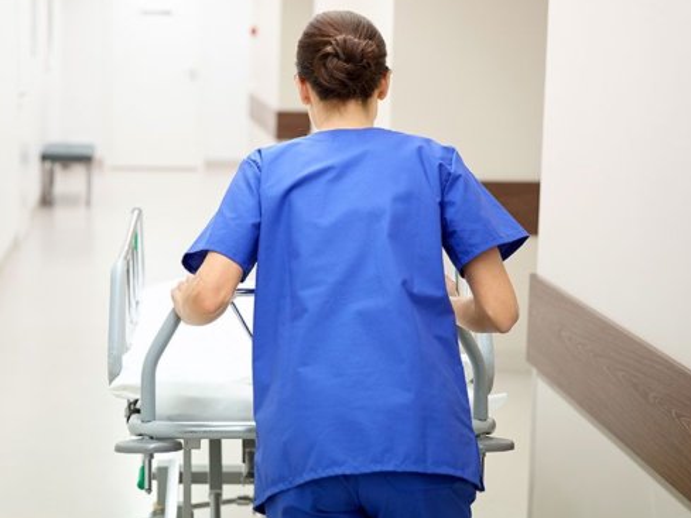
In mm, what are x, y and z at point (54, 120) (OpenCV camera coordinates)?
(-3182, -1515, 15009)

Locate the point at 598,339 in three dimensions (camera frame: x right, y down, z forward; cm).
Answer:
(61, 19, 335)

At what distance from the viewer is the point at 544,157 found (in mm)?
3850

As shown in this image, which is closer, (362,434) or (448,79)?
(362,434)

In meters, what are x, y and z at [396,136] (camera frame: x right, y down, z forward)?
(0.09, -0.22, 2.45)

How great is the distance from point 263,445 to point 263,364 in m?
0.14

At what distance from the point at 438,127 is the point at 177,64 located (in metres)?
8.96

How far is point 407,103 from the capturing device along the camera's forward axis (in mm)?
6770

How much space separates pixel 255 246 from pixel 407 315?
302 mm

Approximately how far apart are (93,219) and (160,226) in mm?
863

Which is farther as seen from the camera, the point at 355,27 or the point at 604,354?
the point at 604,354

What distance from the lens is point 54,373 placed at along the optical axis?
6.54 metres

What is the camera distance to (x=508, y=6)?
681cm

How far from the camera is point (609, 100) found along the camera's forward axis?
11.0 ft

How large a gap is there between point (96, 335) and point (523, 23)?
275 cm

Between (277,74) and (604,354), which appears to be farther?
(277,74)

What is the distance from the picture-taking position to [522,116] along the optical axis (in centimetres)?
683

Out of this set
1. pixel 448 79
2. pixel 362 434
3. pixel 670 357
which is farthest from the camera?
pixel 448 79

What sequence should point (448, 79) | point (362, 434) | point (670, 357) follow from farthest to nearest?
point (448, 79) → point (670, 357) → point (362, 434)

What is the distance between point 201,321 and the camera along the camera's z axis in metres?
2.40

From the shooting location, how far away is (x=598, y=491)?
135 inches

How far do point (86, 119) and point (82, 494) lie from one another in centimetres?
1132

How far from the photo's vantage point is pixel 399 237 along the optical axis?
7.76 ft
